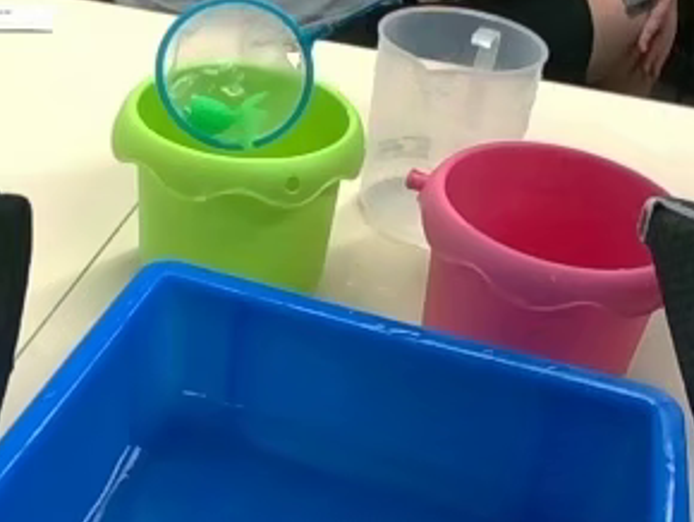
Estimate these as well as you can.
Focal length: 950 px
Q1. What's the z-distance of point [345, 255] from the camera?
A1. The camera is separated from point [345, 255] by 52.0 centimeters.

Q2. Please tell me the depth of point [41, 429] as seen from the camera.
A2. The estimated depth of point [41, 429] from the camera is 29.0 centimeters.

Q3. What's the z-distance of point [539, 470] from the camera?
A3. The camera sees point [539, 470] at a depth of 34.4 centimeters.

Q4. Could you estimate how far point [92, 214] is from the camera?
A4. The z-distance from the camera to point [92, 214] is 52.3 centimeters.

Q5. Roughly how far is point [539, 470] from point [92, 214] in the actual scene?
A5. Point [539, 470] and point [92, 214] are 29.4 centimeters apart.

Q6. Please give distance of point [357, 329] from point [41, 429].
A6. Measured in 3D, the distance from point [357, 329] to point [41, 429] is 11.3 centimeters.

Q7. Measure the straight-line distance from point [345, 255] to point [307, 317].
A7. The distance separating point [345, 255] and point [307, 317] is roughly 17.7 centimeters.

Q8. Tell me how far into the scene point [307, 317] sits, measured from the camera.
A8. From the viewpoint of this photo, point [307, 317] is 34.4 centimeters away.

